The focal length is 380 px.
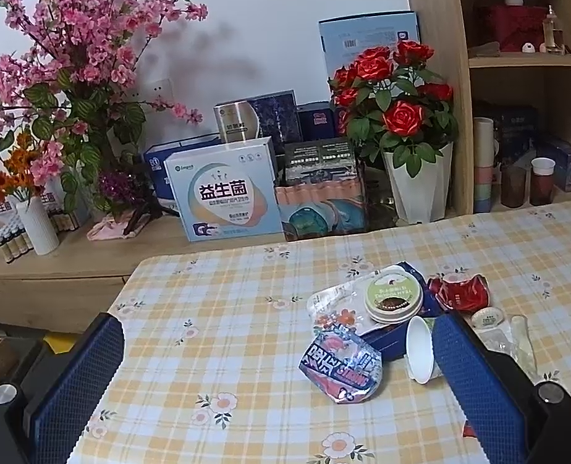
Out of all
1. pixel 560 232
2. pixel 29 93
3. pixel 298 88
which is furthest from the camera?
pixel 298 88

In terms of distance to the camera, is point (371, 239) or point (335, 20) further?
point (335, 20)

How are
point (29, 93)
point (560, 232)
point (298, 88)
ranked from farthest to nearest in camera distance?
point (298, 88), point (29, 93), point (560, 232)

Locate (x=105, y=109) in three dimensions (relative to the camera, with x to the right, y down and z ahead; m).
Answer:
(-0.539, -0.360, 1.007)

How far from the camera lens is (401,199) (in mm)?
866

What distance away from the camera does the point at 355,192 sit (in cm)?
82.2

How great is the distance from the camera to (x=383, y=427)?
1.352ft

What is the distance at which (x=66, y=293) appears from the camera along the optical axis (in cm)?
102.4

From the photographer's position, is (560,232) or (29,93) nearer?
(560,232)

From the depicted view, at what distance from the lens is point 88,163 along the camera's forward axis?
106.7 cm

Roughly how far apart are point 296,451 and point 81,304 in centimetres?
89.5

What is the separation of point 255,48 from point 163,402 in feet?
3.13

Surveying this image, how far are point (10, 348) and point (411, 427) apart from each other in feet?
3.50

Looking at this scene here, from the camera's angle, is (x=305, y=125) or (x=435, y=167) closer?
(x=435, y=167)

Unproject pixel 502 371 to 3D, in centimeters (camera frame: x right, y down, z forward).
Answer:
(5.4, 3.6, 8.0)

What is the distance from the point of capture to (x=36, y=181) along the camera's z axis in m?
0.72

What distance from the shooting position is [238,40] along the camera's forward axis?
101.8 cm

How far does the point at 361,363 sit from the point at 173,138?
97.9 cm

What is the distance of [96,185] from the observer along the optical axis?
111.4 cm

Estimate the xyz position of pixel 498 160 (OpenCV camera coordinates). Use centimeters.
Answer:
(61.3, -19.5, 95.7)

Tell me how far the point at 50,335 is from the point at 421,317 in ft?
4.23

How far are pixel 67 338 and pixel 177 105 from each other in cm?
90.3

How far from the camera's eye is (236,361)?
560 millimetres
